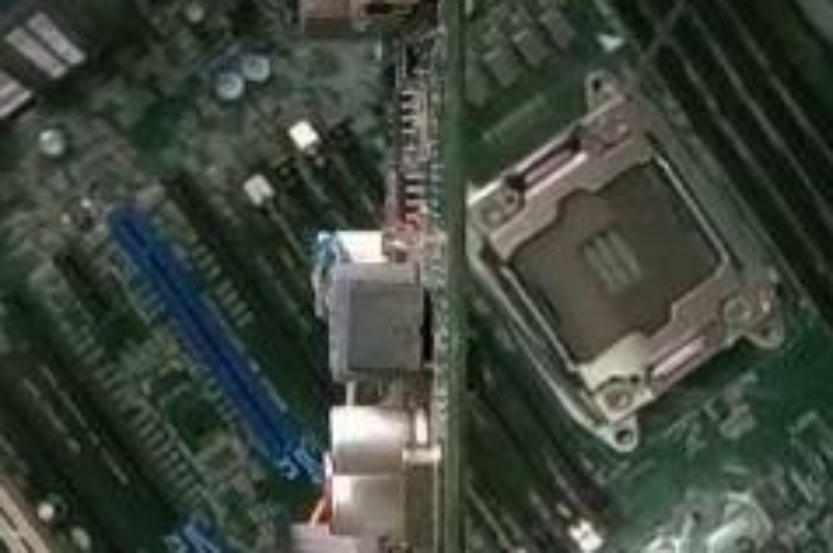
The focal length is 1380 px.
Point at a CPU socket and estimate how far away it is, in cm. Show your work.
Location: (614, 250)
Edge pixels: (532, 152), (698, 369)
Span in pixels = √((698 − 532)² + (369 − 152)²) = 273 px
True span ≈ 8.5 cm
Distance from the camera = focal length × true span ÷ span in pixels = 1380 × 8.5 ÷ 273 = 43.0 cm
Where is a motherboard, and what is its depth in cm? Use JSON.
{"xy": [733, 439], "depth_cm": 43.0}
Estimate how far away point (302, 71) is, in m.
0.425
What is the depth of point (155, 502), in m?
0.426
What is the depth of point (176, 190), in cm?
41.5
